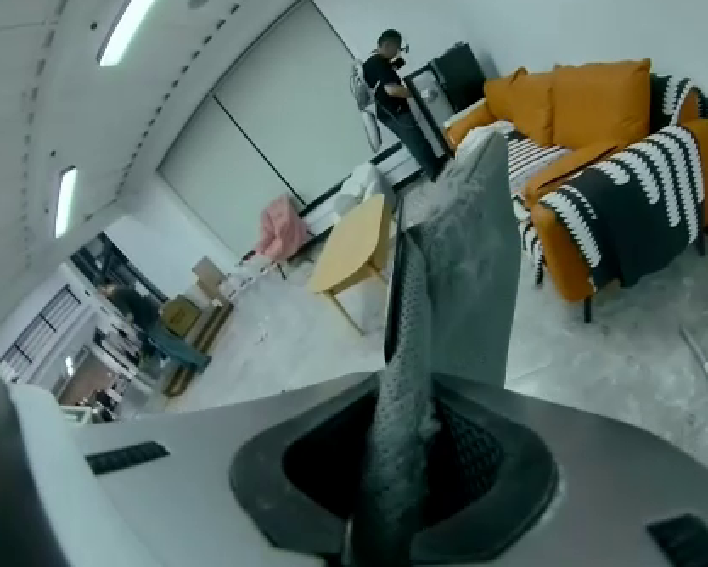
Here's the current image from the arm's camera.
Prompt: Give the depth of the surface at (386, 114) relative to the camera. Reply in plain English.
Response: In camera coordinates, the surface at (386, 114) has a depth of 1.98 meters.

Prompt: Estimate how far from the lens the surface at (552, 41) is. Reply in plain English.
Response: The camera sees the surface at (552, 41) at a depth of 0.72 meters.

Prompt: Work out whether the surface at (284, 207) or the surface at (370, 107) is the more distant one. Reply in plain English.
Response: Measured from the camera, the farther of the surface at (284, 207) and the surface at (370, 107) is the surface at (284, 207).

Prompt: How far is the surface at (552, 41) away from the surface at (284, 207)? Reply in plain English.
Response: The distance from the surface at (552, 41) to the surface at (284, 207) is 3.30 meters.

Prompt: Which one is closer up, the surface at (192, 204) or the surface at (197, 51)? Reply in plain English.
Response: Comparing the surface at (192, 204) and the surface at (197, 51), the smaller distance from the camera belongs to the surface at (197, 51).

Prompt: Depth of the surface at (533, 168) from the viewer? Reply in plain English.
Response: The distance between the lens and the surface at (533, 168) is 0.88 meters.

